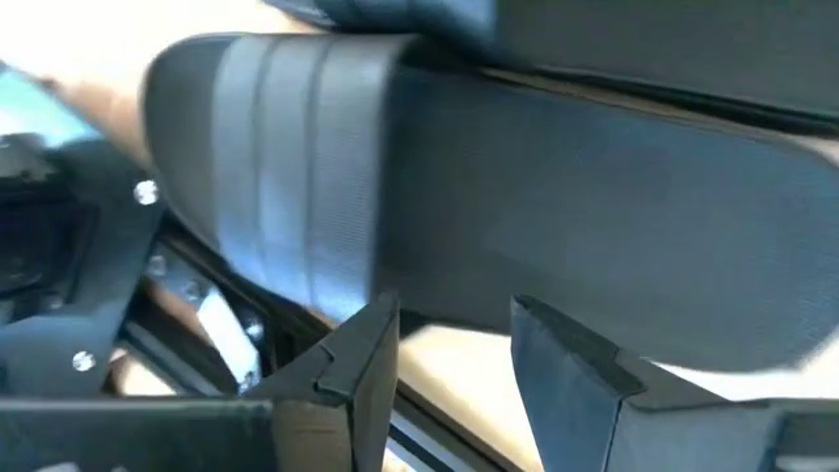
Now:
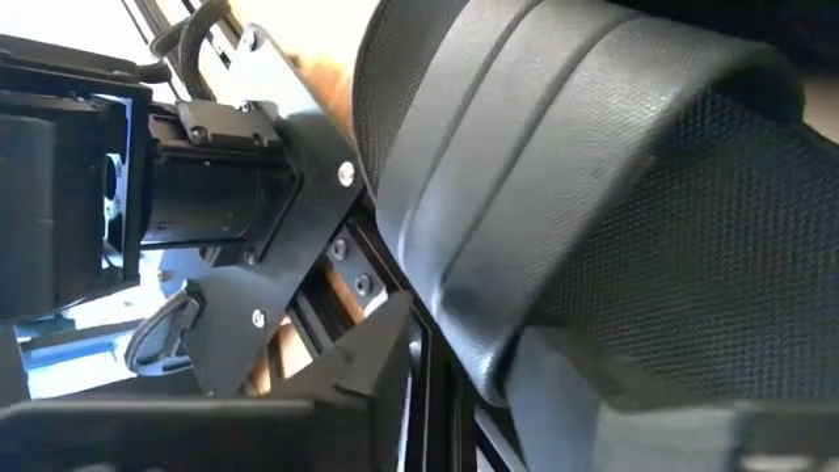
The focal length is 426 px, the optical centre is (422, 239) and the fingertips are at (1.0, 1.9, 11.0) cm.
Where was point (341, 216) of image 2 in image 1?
[151, 234]
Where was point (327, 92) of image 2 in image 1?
[101, 114]
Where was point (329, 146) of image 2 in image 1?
[118, 169]
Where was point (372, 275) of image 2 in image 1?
[200, 279]
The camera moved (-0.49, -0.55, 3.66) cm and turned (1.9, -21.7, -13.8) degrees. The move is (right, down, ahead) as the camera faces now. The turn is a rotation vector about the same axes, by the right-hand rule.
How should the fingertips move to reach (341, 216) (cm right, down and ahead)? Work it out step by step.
In image 1: (151, 234)
Lens distortion: small
Corrected for the turn = (151, 234) rotated by (-1.9, 21.7, 13.8) degrees = (346, 210)
Shift in y = 210 − 216 = -6 px, too small to triangulate
Depth by eye ≈ 19.5 cm
Right of the camera = (x − centre x) × depth ÷ focal length = (341 − 422) × 19.5 ÷ 426 = -3.7 cm
Down from the camera = (y − centre y) × depth ÷ focal length = (216 − 239) × 19.5 ÷ 426 = -1.1 cm
Offset = (right, down, depth) − fingertips = (-3.7, -1.1, 19.5) − (1.0, 1.9, 11.0) = (-4.7, -3.0, 8.5) cm
Between the fingers? no
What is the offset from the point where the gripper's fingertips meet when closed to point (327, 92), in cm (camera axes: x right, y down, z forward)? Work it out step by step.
In image 1: (101, 114)
Lens distortion: small, but the parallax is too slight for a reliable depth
Depth by eye ≈ 22.2 cm
Right of the camera = (x − centre x) × depth ÷ focal length = (327 − 422) × 22.2 ÷ 426 = -5.0 cm
Down from the camera = (y − centre y) × depth ÷ focal length = (92 − 239) × 22.2 ÷ 426 = -7.7 cm
Offset = (right, down, depth) − fingertips = (-5.0, -7.7, 22.2) − (1.0, 1.9, 11.0) = (-6.0, -9.6, 11.2) cm
Between the fingers? no
